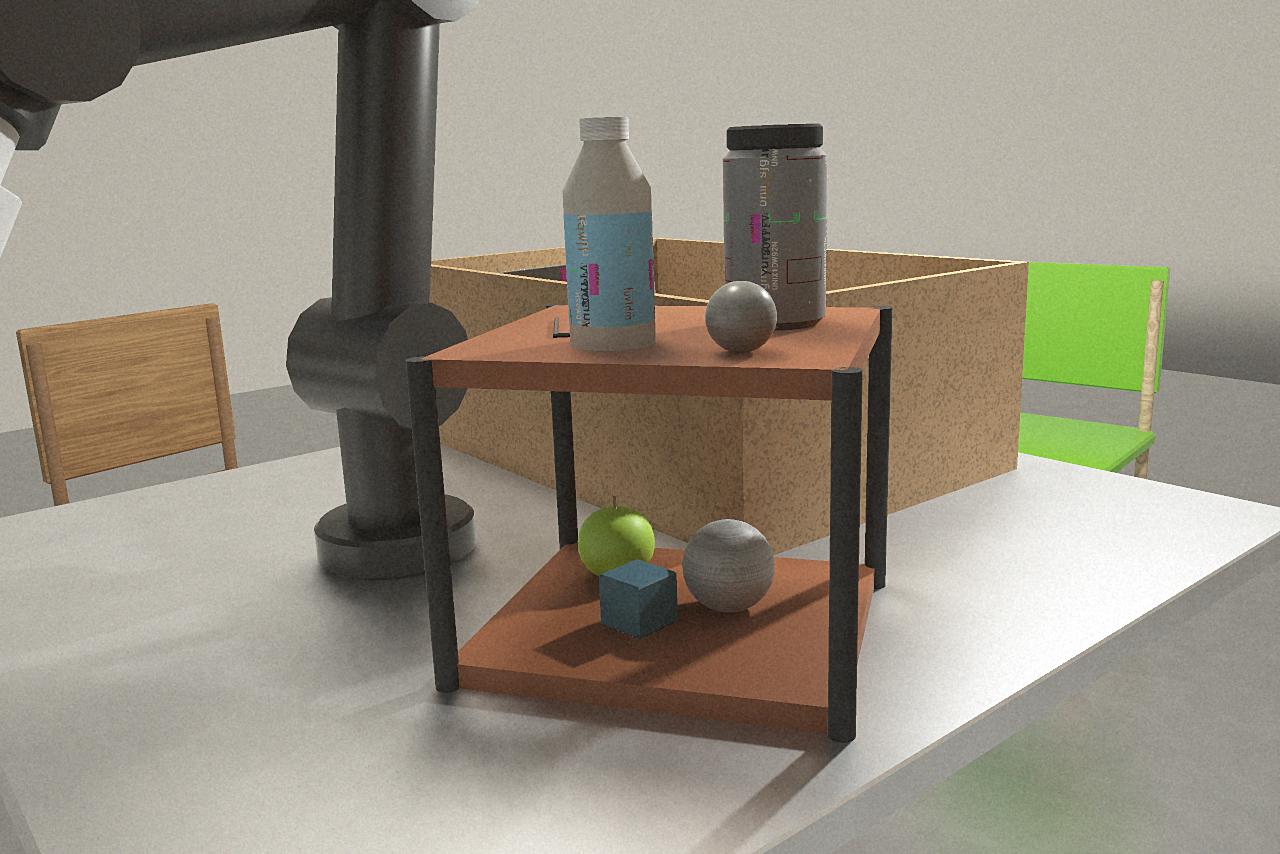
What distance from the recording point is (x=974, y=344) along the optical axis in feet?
3.436

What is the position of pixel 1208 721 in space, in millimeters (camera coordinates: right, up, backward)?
(1147, -594, -2143)

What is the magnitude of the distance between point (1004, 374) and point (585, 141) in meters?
0.611

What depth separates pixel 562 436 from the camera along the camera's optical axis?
889 millimetres

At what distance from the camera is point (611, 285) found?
65.0cm

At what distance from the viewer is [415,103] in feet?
2.828

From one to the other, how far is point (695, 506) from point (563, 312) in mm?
222

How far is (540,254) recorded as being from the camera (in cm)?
141.1

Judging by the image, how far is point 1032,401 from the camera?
478.6cm

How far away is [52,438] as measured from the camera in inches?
85.56

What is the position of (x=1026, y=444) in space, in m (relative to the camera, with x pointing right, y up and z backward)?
(0.901, -0.041, -2.475)

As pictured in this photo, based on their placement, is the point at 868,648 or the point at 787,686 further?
the point at 868,648

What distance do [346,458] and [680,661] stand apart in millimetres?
372

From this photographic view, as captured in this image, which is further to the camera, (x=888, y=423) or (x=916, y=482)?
(x=916, y=482)

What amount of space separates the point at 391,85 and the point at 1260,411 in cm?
459.8

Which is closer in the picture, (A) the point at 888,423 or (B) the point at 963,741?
(B) the point at 963,741

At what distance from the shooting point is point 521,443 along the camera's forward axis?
1159mm
